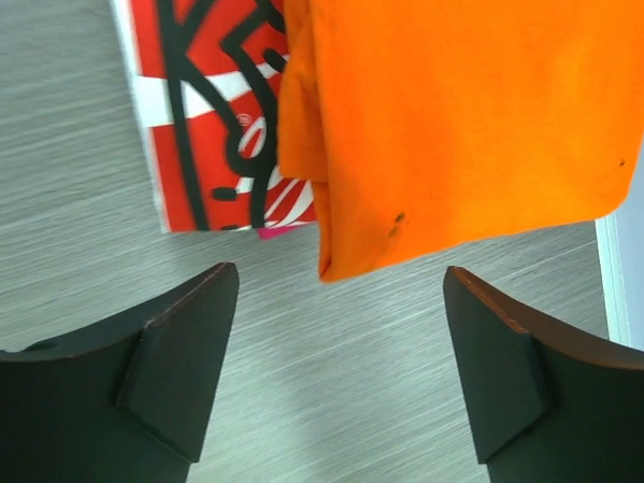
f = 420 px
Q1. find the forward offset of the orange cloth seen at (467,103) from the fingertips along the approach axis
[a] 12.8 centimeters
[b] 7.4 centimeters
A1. b

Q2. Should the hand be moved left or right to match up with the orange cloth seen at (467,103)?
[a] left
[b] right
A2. b

